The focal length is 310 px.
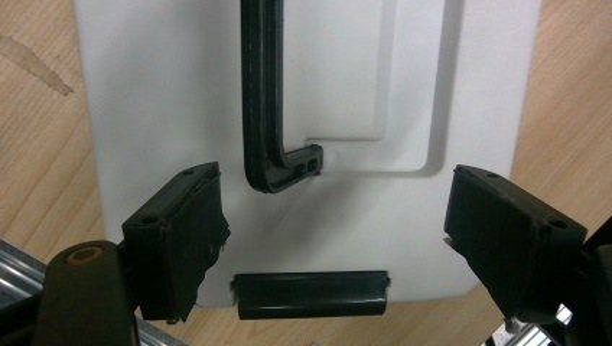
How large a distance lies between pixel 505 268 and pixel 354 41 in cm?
9.3

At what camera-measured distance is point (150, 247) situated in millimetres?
64

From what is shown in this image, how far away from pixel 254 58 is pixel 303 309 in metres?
0.11

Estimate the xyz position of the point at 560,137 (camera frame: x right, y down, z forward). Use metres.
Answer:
(0.133, -0.019, 0.162)

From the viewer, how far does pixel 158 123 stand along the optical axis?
121 millimetres

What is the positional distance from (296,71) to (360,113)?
3.1 centimetres

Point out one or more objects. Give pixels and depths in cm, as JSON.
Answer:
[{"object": "black latch", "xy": [311, 294], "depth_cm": 14.0}, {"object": "black handle", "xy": [267, 108], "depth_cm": 8.5}]

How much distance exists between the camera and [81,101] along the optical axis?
0.14 m

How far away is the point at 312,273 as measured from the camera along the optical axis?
142 mm

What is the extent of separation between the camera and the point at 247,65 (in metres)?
0.08

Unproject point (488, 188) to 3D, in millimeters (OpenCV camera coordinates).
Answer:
(48, 4, 82)

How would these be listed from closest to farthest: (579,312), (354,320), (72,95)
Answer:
(579,312), (72,95), (354,320)

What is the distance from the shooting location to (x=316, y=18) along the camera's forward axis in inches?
4.68

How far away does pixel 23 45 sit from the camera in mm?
134

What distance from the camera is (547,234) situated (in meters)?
0.07

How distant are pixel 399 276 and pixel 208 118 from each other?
0.356ft

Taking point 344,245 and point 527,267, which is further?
point 344,245

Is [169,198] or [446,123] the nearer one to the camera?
[169,198]
